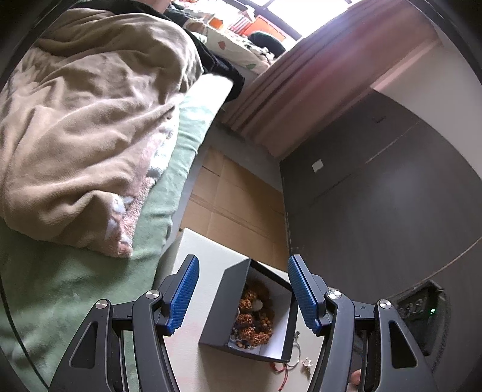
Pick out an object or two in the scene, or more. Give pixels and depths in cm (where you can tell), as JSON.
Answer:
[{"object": "red cord", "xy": [283, 373]}, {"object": "tan blanket", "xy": [90, 126]}, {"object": "green sheet", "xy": [169, 193], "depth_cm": 28.4}, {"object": "dark wall", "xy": [376, 196], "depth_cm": 77.3}, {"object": "brown beaded bracelet", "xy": [254, 317]}, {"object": "white table", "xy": [199, 250], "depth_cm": 25.1}]

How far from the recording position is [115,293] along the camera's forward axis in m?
0.154

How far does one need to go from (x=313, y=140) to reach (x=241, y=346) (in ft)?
5.226

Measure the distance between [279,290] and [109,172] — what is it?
28.4 cm

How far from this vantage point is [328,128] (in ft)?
4.353

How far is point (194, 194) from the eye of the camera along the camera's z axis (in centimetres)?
90.0

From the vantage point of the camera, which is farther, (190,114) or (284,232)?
(284,232)

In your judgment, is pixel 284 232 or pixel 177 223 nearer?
pixel 177 223

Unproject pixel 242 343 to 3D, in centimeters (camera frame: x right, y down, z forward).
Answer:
(0.0, 17.9, 20.3)

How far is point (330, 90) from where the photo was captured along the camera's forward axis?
1.098 meters

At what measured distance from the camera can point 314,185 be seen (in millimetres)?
1220

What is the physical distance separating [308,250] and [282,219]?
321 millimetres

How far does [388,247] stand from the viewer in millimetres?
620

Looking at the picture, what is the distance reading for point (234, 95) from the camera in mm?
1016

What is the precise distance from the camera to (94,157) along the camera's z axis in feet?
0.530

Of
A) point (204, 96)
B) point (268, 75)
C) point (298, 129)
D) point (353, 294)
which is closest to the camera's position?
point (204, 96)

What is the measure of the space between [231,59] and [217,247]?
1.441 m

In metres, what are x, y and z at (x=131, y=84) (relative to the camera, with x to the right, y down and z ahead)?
(-0.184, -0.210, 0.216)
